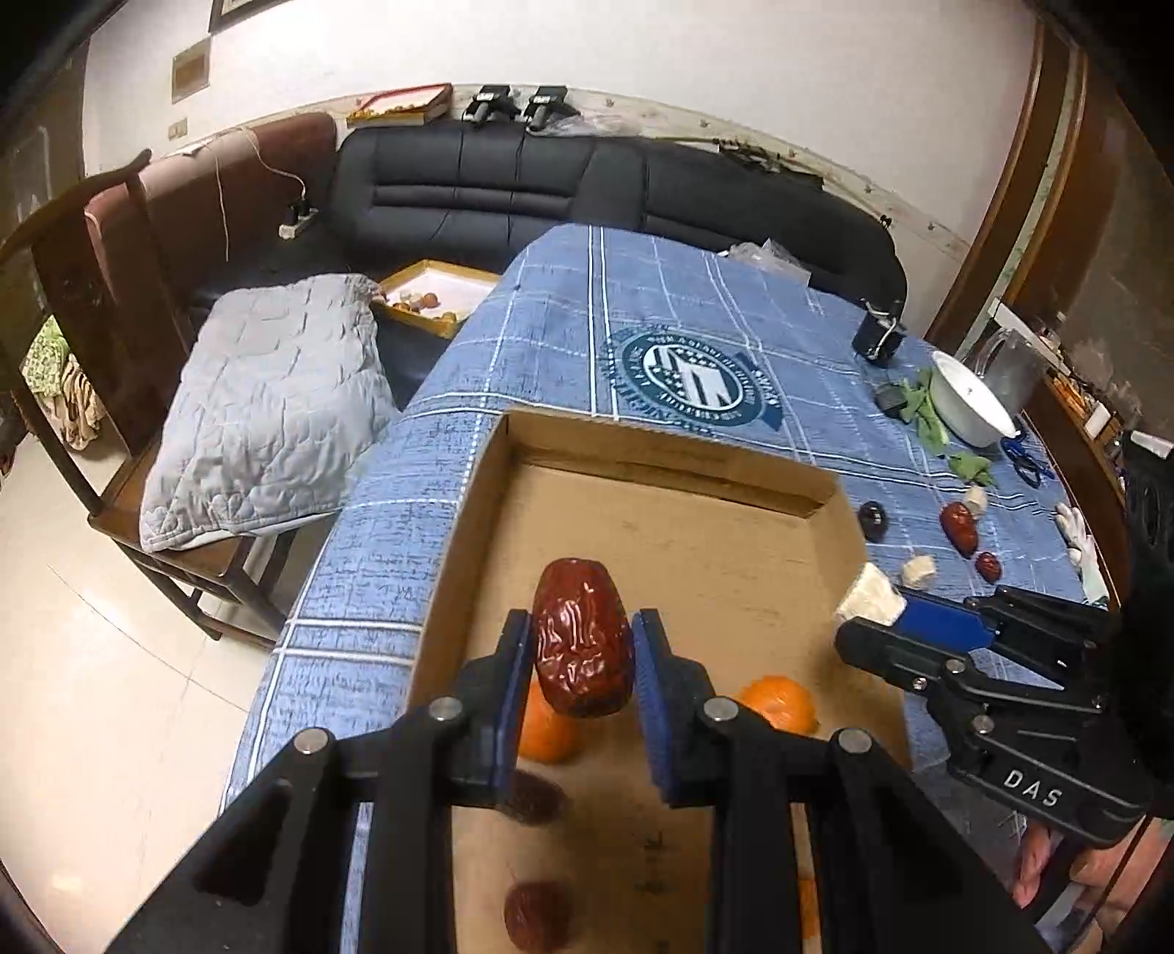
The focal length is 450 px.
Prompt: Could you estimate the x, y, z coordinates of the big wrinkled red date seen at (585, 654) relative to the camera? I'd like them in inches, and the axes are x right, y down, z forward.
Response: 0.0, 1.4, 4.0

